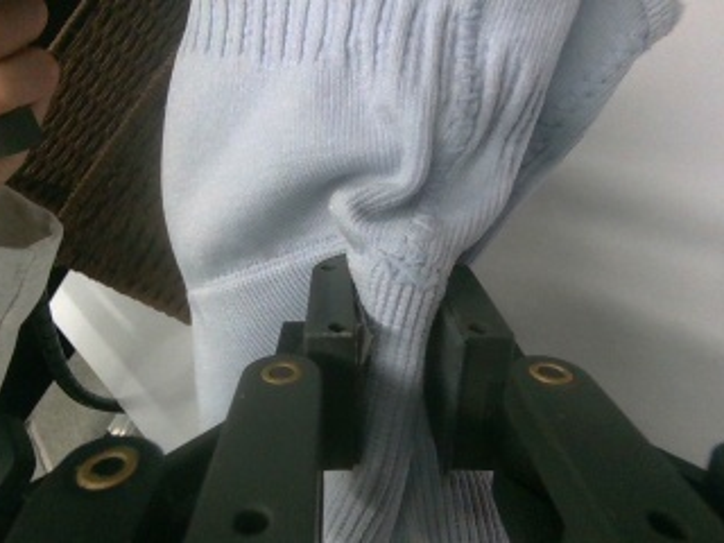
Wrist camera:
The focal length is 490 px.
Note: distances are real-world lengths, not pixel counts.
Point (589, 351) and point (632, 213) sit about 6.6 centimeters from each other.
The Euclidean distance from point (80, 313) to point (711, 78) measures 50.0 centimeters.
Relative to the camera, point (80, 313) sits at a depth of 45.5 centimeters.
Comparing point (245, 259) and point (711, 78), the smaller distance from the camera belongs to point (245, 259).
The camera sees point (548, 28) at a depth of 8.6 centimeters.
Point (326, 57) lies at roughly 9.2 centimeters from the camera.
